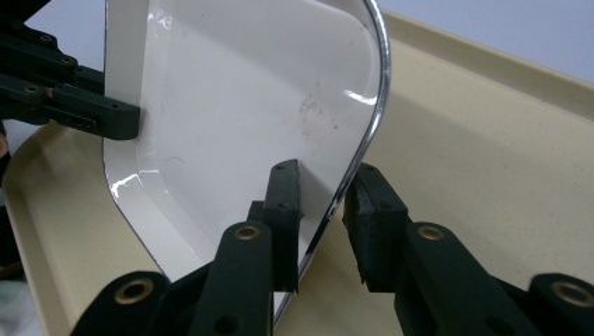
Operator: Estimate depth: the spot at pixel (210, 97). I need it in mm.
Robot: roughly 138mm
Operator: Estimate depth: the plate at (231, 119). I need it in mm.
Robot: roughly 128mm
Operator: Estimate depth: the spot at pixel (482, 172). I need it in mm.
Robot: roughly 139mm
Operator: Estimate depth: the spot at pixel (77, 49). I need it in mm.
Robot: roughly 311mm
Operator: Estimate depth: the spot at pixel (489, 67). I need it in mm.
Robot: roughly 154mm
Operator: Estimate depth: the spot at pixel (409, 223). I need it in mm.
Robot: roughly 73mm
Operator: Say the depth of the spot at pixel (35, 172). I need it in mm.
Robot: roughly 241mm
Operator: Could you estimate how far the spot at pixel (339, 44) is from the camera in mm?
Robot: roughly 90mm
